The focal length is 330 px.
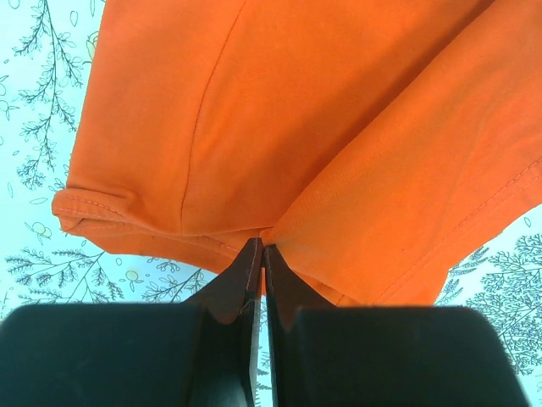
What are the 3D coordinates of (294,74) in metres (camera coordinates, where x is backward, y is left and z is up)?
(-0.161, -0.015, 0.064)

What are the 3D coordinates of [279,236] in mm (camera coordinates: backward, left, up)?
(-159, -7, -14)

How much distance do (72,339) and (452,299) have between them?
23.9 centimetres

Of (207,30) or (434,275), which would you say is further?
(434,275)

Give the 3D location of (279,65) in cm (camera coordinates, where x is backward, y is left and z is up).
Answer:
(-15.9, -0.7, 6.8)

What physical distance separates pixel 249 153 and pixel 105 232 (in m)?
0.104

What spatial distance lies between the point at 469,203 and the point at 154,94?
17.3 cm

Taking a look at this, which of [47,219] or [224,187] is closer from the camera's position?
[224,187]

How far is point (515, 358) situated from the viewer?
233 mm

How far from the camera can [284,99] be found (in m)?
0.166

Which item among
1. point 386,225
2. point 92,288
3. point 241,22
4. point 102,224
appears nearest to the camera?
point 241,22

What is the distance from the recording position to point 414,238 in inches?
7.01

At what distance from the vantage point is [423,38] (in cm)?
15.0

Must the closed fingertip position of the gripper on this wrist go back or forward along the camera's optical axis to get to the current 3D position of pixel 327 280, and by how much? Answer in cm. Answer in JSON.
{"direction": "forward", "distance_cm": 3.0}

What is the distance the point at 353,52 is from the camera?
0.155 meters

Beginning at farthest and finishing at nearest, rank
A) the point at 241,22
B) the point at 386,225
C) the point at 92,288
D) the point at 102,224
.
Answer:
the point at 92,288 > the point at 102,224 > the point at 386,225 > the point at 241,22

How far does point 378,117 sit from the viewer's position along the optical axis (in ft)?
0.499

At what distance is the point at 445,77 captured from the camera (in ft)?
0.466

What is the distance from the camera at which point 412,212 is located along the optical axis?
6.73 inches

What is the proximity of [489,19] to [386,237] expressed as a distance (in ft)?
0.348

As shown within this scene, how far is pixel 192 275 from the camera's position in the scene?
228 mm

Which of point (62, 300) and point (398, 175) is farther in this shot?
point (62, 300)

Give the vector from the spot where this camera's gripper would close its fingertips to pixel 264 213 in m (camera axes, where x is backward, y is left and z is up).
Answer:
(-0.036, -0.002, 0.014)

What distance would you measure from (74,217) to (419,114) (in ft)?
0.622

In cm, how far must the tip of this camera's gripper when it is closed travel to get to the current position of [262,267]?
3.2

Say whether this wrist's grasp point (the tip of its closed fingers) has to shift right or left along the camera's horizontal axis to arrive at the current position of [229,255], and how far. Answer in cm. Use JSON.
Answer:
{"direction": "left", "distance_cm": 2.0}

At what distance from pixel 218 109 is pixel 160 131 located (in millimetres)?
32
